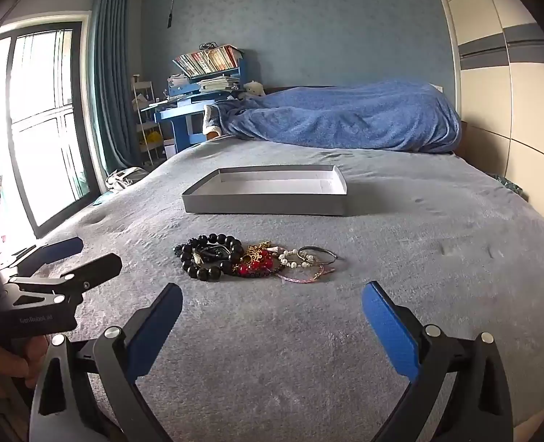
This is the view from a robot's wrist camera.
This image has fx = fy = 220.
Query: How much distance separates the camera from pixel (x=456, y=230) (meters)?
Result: approximately 0.282 meters
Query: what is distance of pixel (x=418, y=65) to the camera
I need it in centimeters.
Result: approximately 122.8 centimeters
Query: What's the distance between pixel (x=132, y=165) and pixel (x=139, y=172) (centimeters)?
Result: approximately 30.9 centimeters
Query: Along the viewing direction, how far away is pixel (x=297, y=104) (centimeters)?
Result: approximately 120.4 centimeters
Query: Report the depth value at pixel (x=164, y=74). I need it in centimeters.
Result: approximately 178.5 centimeters
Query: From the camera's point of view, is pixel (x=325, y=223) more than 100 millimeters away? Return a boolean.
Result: true
